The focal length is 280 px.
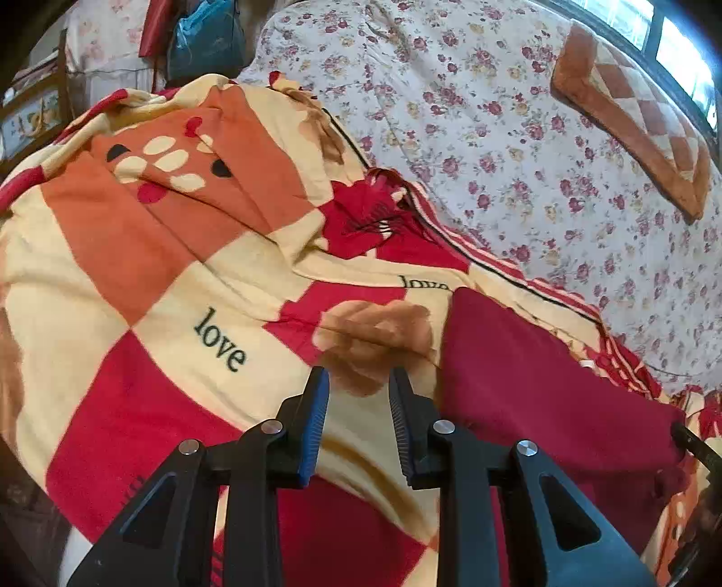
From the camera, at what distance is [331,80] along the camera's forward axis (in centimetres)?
35.8

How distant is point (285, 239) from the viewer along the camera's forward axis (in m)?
0.25

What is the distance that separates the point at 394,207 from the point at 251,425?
29.9 cm

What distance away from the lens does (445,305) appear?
273 millimetres

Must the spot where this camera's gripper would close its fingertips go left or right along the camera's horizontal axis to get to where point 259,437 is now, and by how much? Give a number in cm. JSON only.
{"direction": "left", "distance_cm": 3.0}

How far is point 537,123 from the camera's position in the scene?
0.30 metres

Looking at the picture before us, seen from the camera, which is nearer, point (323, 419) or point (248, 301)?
point (323, 419)

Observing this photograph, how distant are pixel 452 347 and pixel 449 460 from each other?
155 mm

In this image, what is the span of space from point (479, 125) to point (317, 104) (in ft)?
0.82

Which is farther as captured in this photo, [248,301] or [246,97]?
[246,97]

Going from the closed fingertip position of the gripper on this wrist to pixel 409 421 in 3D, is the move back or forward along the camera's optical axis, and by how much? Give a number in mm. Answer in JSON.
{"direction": "back", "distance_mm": 48}

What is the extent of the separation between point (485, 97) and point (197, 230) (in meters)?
0.44

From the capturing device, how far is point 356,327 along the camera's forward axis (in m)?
0.23

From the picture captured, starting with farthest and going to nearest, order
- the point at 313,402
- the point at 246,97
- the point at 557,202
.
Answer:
the point at 557,202 → the point at 246,97 → the point at 313,402

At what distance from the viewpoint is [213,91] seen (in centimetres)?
24.6

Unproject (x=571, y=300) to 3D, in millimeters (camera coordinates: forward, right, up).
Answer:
(338, 323, 3)

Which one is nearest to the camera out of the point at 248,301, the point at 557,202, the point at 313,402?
the point at 313,402

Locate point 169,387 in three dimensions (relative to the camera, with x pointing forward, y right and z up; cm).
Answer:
(15.4, -13.4, -5.9)

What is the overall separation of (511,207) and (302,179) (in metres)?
0.28

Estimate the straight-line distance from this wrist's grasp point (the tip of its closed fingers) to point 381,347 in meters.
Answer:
0.09

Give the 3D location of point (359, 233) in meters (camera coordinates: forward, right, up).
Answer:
(0.325, -0.002, 0.083)

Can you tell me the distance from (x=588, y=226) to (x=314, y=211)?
39.6 cm

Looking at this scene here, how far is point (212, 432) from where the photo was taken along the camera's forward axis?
146mm

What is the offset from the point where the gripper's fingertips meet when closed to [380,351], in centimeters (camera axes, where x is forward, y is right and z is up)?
(8.9, 1.6, -0.4)

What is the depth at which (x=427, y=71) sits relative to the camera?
324 millimetres

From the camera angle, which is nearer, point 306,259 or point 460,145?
point 306,259

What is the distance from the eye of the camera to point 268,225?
0.25 meters
